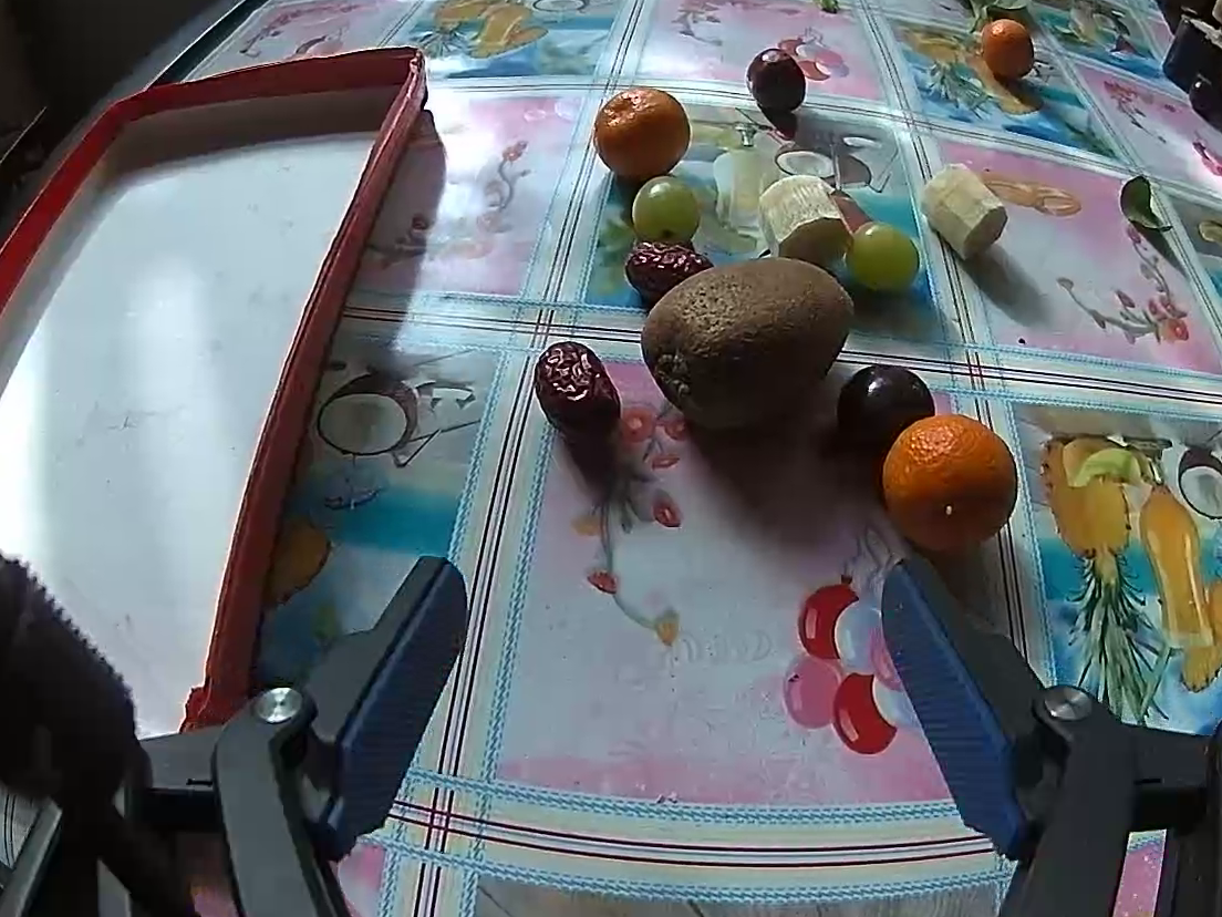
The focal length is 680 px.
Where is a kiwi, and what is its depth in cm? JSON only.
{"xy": [739, 342], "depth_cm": 16.8}
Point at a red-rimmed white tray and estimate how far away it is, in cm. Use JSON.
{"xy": [118, 388], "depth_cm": 18.8}
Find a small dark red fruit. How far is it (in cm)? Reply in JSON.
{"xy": [777, 78], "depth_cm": 27.9}
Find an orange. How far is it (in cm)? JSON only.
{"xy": [949, 467], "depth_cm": 15.6}
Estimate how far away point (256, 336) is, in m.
0.205
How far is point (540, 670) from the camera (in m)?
0.154
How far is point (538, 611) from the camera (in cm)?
16.3
